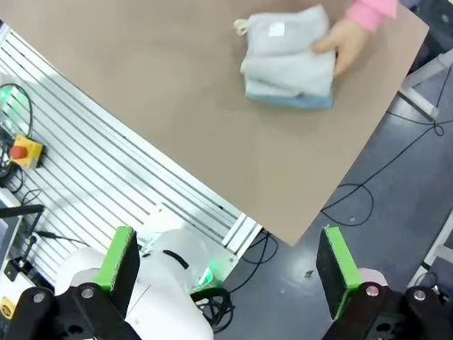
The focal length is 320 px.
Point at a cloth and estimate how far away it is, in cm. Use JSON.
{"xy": [284, 73], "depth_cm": 55.0}
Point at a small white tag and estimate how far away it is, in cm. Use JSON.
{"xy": [278, 27], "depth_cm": 57.9}
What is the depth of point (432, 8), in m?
1.090
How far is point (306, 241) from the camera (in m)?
1.481
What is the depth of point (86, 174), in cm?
79.3
